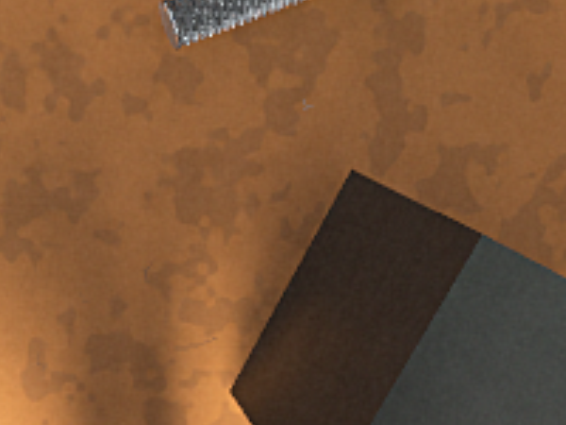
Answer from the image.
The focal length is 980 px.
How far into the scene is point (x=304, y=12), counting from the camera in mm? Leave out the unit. 126
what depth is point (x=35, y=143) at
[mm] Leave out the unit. 119
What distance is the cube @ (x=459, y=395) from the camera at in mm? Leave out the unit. 105
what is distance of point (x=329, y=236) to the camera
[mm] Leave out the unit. 129
